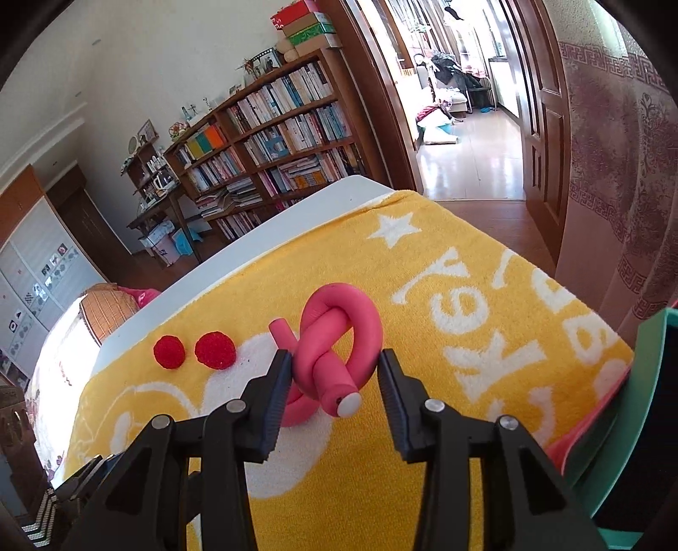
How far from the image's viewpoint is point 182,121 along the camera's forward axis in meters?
1.53

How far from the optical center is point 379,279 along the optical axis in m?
0.24

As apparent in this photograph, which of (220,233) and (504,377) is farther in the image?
(220,233)

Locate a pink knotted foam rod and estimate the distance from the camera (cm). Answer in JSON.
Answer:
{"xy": [339, 326], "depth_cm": 12.9}

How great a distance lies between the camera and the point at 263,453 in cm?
6.5

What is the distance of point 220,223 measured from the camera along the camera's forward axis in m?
2.15

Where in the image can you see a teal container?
(636,402)

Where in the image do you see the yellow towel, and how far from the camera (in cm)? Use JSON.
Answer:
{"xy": [445, 339], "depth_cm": 16.7}

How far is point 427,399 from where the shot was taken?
0.08 metres

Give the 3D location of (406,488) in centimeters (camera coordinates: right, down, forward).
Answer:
(4.0, 11.0, 10.8)

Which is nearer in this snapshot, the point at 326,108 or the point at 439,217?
the point at 439,217

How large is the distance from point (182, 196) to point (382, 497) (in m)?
2.65

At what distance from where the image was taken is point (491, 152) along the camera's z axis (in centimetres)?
185.9

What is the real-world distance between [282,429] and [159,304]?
0.44 meters

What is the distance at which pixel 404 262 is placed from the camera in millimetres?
241

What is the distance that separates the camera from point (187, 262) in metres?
2.47

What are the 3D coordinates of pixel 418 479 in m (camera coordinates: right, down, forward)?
(0.046, 0.105, 0.109)

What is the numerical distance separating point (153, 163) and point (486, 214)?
2876 millimetres

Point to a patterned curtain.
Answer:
(614,169)

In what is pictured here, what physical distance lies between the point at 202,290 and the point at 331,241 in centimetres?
23.8

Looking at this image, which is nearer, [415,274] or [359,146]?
[415,274]
